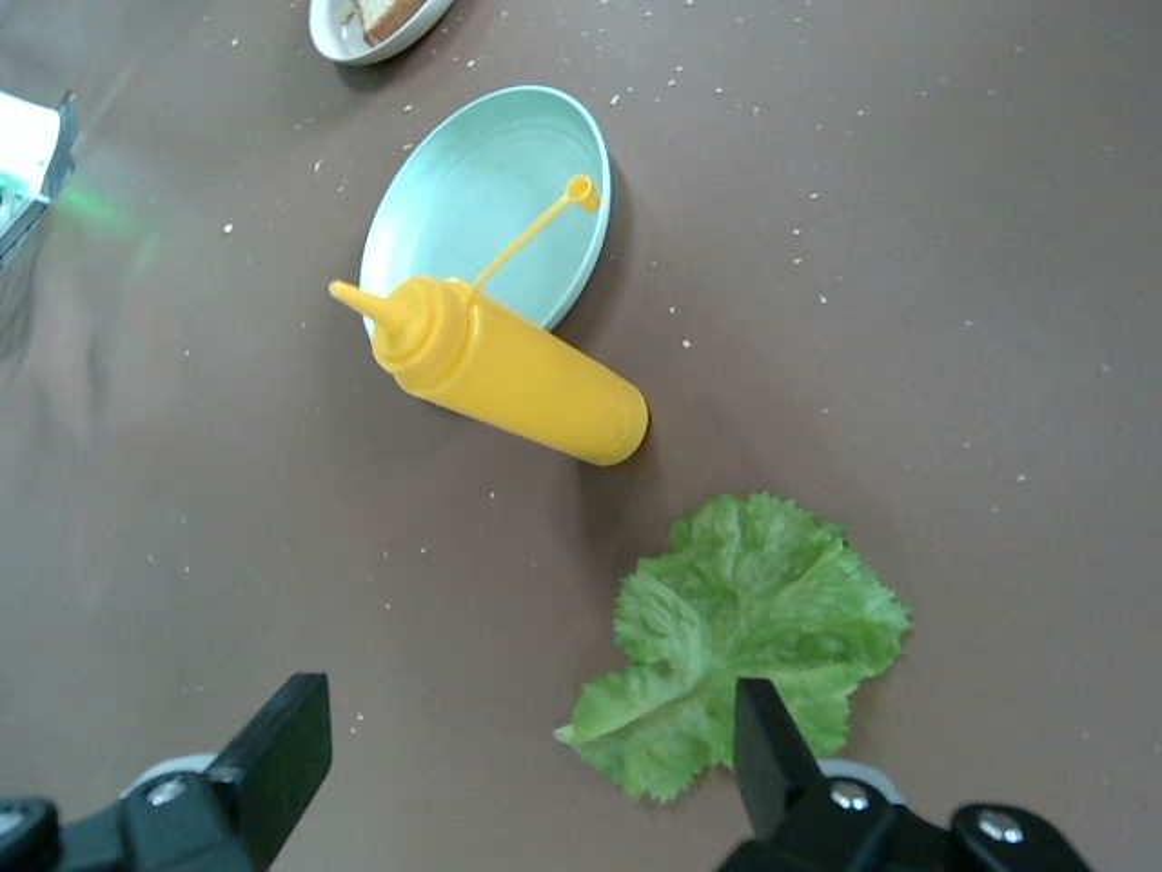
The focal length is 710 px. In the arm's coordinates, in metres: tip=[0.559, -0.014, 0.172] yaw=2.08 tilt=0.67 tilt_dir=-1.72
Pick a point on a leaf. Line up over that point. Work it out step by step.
Leaf: at (745, 645)
Where the gripper would land: (768, 665)
Offset right in the image ≈ -0.006 m
Offset up in the image ≈ 0.009 m
Image right, in the arm's axes = (cos(yaw), sin(yaw)) = (cos(2.08), sin(2.08)) = (-0.487, 0.873)
Image up, in the arm's axes = (-sin(yaw), cos(yaw)) = (-0.873, -0.487)
Move = offset right * image right + offset up * image up = -0.006 * (-0.487, 0.873) + 0.009 * (-0.873, -0.487) = (-0.005, -0.010) m
Target = tip + move = (0.559, -0.014) + (-0.005, -0.010) = (0.554, -0.024) m
Distance to move = sqrt((-0.005)^2 + (-0.010)^2) = 0.011 m
Lined up before the move (within 0.02 m)? 0.011 < 0.02, so yes
